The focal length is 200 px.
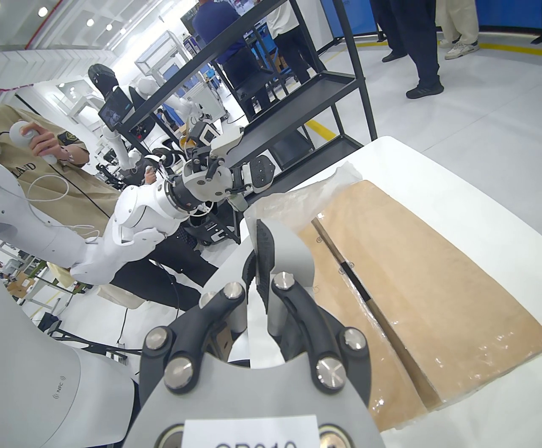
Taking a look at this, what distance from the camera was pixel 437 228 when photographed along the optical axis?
1.316ft

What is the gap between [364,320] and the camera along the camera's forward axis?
217mm

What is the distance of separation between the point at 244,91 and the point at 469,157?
144.4 centimetres

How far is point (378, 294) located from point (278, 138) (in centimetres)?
65.1

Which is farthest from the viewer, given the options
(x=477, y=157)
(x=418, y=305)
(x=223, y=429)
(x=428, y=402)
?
(x=477, y=157)

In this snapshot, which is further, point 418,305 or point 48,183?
point 48,183

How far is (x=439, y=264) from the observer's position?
223mm

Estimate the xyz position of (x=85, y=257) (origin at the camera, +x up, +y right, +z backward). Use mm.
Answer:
(-72, -416, -458)

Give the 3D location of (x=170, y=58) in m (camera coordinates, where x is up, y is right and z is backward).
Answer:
(2.442, -1.391, -2.815)

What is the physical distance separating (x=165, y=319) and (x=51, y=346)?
1.128 m

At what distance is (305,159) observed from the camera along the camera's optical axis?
1053 mm

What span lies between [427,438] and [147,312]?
1.696 m

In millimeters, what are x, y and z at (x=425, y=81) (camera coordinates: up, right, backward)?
(959, 1061, -1247)

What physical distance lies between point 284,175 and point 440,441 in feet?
3.383

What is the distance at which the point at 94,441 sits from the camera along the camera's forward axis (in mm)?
354

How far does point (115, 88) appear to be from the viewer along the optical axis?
1.136 meters

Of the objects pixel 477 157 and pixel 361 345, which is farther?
pixel 477 157

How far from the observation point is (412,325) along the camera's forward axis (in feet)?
0.634

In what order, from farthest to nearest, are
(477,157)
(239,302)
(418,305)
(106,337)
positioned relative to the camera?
1. (106,337)
2. (477,157)
3. (418,305)
4. (239,302)

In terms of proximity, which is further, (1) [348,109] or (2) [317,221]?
(1) [348,109]

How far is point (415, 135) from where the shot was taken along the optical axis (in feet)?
3.820

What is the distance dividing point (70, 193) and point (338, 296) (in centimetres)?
84.0

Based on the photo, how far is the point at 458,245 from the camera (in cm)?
36.3
